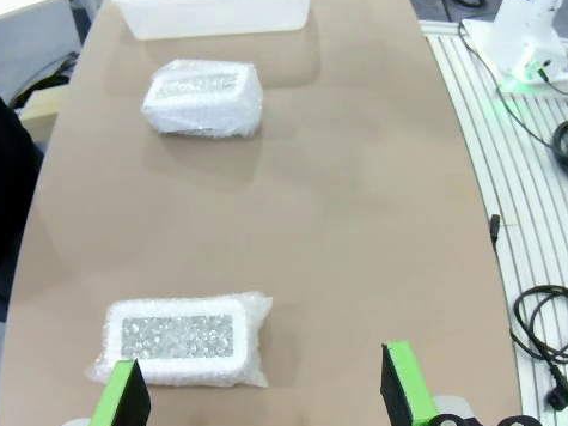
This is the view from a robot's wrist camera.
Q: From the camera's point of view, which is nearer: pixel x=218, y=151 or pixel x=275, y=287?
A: pixel x=275, y=287
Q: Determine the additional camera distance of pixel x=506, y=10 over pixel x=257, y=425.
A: 329 mm
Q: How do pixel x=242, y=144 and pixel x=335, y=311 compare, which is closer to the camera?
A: pixel x=335, y=311
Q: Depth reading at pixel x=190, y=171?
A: 547 mm
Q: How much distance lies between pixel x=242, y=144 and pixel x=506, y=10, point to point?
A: 615 mm
